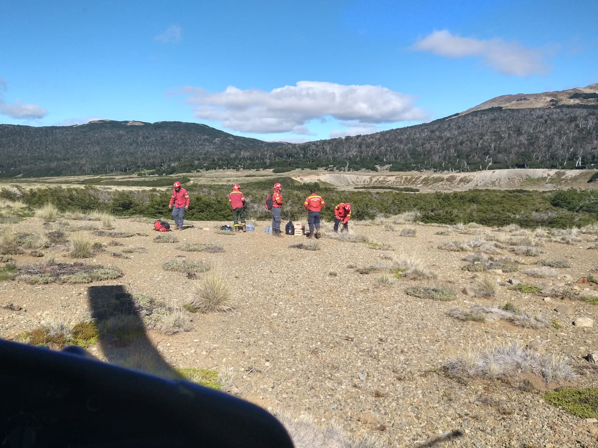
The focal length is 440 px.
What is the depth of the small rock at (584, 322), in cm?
709.4
